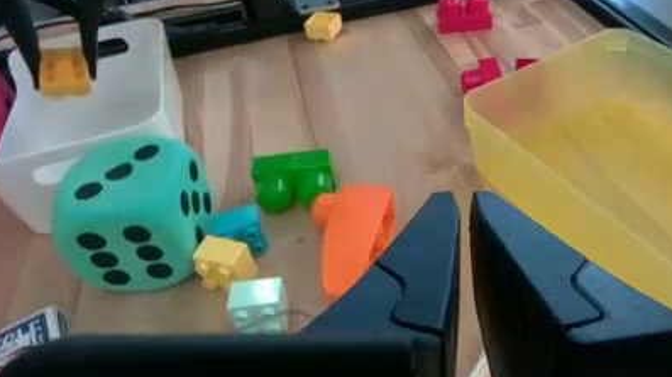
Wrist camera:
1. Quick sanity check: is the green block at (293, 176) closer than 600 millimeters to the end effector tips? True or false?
True.
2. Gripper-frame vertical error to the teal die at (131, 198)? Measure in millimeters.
Down by 107 millimeters.
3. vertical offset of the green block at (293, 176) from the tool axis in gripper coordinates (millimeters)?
Down by 130 millimeters.
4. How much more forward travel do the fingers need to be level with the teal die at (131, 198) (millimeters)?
212 millimeters.
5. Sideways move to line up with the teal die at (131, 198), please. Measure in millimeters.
Left by 193 millimeters.
